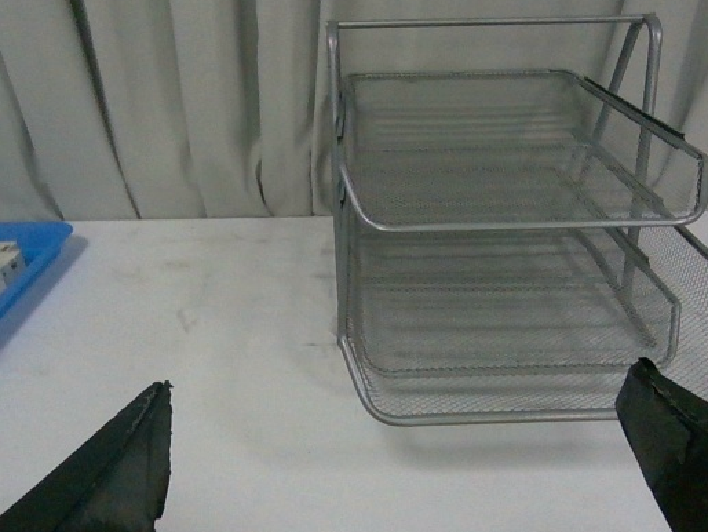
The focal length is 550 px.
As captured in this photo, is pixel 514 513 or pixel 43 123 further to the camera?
pixel 43 123

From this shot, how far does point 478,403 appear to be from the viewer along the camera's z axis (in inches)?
11.99

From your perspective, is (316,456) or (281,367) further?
(281,367)

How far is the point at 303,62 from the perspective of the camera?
607 mm

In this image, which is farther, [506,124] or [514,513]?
[506,124]

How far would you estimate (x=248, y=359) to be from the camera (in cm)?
49.8

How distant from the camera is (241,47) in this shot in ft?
1.982

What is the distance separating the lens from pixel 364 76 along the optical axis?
0.612 meters

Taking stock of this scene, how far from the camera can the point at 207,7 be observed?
571 millimetres

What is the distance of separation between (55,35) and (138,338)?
0.344m

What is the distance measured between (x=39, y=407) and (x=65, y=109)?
1.184 feet

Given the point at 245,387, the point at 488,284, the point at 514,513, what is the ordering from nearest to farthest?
the point at 514,513, the point at 245,387, the point at 488,284

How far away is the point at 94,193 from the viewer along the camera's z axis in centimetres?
69.5

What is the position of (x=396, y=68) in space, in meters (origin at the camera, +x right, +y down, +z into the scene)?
(0.047, -0.223, 0.619)

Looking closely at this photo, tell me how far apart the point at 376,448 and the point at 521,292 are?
255 mm

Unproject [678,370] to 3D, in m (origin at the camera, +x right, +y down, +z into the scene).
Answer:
(0.201, 0.064, 0.347)

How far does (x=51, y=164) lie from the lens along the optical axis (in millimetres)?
666

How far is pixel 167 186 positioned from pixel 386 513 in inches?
19.60

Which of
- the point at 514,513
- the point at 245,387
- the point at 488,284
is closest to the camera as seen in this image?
the point at 514,513

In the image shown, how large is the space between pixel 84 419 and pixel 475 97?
1.719ft

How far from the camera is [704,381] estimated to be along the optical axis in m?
0.329

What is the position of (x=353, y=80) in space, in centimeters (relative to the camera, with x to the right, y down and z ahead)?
(-0.1, -20.9, 61.8)

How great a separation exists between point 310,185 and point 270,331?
234mm
